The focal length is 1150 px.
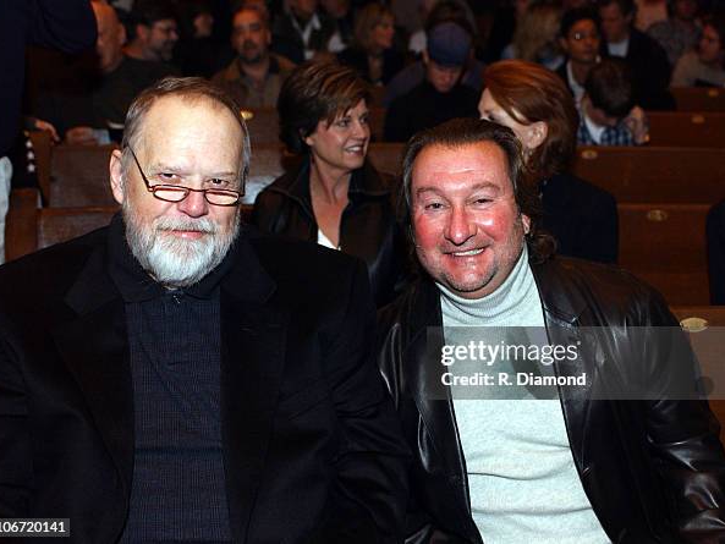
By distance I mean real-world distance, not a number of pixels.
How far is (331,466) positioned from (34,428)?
646 millimetres

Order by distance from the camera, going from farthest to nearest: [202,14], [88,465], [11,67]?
[202,14]
[11,67]
[88,465]

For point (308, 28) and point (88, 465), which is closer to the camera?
point (88, 465)

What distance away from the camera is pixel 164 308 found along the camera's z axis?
8.40 feet

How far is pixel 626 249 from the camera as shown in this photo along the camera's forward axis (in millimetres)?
4194

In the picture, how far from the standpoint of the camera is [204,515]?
7.87ft

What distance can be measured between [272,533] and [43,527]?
1.53ft

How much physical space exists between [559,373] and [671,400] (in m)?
0.26

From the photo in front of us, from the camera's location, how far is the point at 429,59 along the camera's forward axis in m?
6.46

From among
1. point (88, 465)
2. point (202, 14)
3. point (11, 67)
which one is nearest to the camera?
point (88, 465)

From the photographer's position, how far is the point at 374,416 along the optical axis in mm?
2588

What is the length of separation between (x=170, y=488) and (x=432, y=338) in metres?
0.72

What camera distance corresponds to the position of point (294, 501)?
7.98ft

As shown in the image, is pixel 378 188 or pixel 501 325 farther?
pixel 378 188

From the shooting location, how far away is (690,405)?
2594 mm

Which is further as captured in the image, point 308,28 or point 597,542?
point 308,28

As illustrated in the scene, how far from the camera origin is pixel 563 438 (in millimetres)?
2607

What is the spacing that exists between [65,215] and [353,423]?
4.93 ft

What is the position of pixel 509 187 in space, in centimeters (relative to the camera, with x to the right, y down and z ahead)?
(35, -20, 271)

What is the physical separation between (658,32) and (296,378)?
7.86 m

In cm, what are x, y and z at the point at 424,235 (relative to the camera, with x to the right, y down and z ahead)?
(15, -9, 269)

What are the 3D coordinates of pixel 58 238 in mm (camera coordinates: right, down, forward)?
(-965, -105, 3626)

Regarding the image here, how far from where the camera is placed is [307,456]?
246 cm
